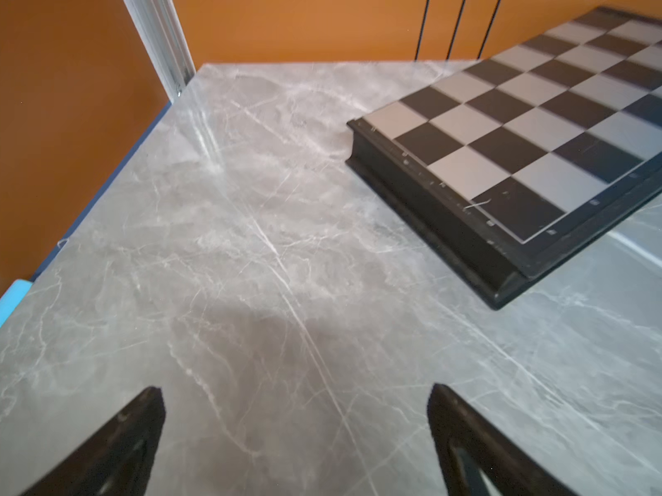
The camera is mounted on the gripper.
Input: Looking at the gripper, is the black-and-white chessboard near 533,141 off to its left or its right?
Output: right
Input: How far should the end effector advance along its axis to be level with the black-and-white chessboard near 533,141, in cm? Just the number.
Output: 13.6
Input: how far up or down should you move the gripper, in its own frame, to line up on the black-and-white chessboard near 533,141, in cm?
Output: up 6.1
